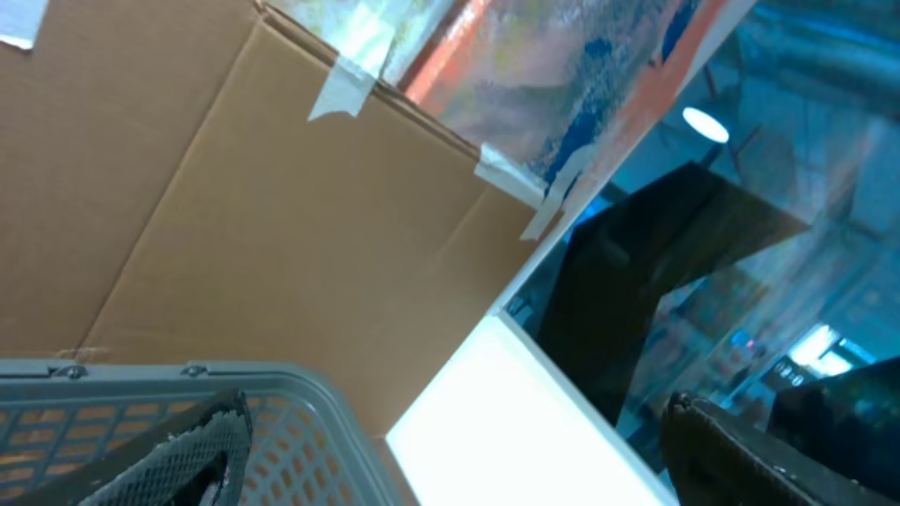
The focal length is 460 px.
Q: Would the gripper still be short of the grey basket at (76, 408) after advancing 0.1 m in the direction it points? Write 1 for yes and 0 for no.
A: 1
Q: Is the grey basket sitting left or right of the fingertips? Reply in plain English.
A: The lateral correction needed for the grey basket is to the left.
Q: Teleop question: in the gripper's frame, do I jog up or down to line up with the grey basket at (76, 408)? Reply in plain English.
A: For pointing at the grey basket at (76, 408), the required vertical shift in the gripper frame is down.
